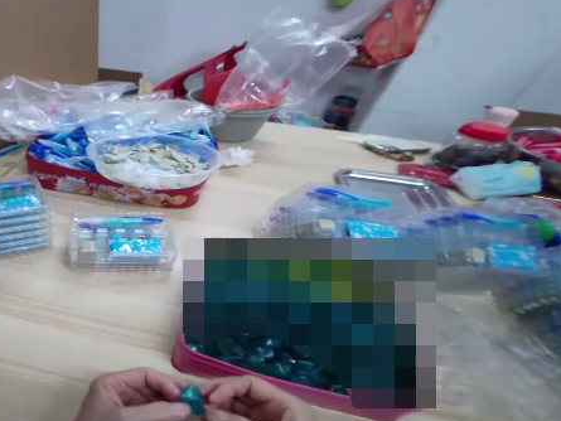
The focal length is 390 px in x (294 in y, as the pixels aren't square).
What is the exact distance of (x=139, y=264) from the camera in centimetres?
52.8

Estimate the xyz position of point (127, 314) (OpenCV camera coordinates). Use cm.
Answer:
(-18.4, 17.7, 47.1)

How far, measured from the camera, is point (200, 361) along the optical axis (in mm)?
393

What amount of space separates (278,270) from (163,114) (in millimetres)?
519

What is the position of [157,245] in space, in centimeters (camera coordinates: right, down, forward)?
(-16.8, 6.6, 54.8)

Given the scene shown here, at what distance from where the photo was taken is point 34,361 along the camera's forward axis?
36.3 centimetres

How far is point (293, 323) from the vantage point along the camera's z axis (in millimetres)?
428

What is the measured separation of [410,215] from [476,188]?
0.443 meters

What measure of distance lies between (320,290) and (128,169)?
0.393m

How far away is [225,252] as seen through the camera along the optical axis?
601 millimetres

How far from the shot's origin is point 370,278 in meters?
0.669

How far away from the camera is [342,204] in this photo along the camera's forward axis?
61.7 cm

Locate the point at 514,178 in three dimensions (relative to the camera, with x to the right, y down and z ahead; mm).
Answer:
(434, -82, 1056)

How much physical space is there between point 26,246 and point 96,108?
18.26 inches

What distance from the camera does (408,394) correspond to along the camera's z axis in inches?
18.23

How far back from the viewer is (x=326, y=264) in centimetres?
65.2
